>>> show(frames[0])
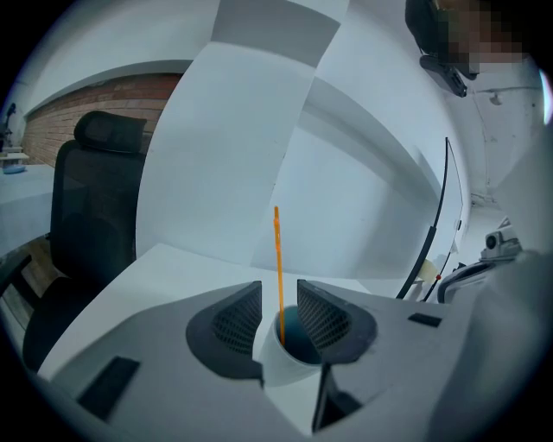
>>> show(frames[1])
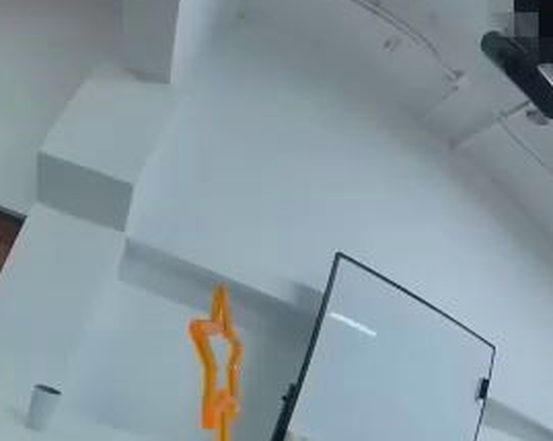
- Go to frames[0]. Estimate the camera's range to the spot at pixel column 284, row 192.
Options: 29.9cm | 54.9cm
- 54.9cm
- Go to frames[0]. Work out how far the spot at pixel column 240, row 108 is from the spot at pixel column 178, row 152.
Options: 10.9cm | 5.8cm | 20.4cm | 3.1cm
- 20.4cm
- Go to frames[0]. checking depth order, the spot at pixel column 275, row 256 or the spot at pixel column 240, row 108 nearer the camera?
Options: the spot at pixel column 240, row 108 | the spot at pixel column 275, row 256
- the spot at pixel column 240, row 108
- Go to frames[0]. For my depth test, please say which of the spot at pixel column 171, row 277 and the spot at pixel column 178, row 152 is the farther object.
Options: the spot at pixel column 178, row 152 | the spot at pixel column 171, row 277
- the spot at pixel column 178, row 152
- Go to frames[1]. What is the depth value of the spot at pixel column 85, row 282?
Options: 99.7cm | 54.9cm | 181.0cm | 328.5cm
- 99.7cm
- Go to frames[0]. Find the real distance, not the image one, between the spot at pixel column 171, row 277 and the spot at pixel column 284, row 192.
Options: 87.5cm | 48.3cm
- 48.3cm
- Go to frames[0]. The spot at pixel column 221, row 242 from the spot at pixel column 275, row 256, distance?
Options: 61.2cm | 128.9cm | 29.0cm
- 29.0cm
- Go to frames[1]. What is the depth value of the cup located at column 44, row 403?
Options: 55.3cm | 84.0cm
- 55.3cm
